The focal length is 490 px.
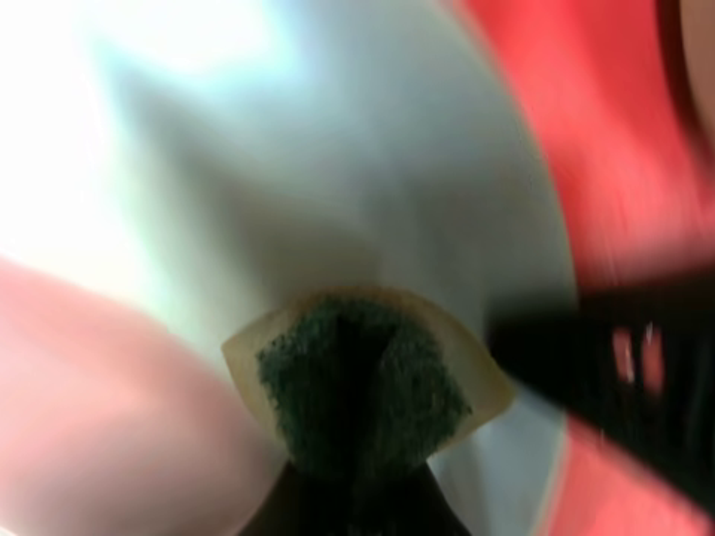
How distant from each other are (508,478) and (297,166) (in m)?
0.09

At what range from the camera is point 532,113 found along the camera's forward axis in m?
0.11

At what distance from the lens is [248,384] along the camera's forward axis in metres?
0.08

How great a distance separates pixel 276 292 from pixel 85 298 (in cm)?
2.9

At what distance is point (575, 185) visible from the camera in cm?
12.0

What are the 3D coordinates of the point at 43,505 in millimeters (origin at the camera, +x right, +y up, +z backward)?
(-50, -38, -77)

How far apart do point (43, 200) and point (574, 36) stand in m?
0.11

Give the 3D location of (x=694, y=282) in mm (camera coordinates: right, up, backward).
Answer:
(54, -2, -76)

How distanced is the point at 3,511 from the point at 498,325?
93 mm

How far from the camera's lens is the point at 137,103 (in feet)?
0.22

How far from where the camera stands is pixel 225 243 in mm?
77

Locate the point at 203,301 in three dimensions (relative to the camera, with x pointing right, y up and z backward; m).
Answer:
(-0.025, -0.005, -0.077)

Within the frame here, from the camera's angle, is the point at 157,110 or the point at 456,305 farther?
the point at 456,305

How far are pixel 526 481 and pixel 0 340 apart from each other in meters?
0.11

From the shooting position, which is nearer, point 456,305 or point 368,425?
point 368,425

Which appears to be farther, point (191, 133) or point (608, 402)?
point (608, 402)

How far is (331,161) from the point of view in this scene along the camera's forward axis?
0.08 meters

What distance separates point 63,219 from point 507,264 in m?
0.08

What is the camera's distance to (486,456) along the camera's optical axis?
0.11 m

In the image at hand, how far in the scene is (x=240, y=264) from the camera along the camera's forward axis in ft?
0.26

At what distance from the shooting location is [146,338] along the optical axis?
74 millimetres
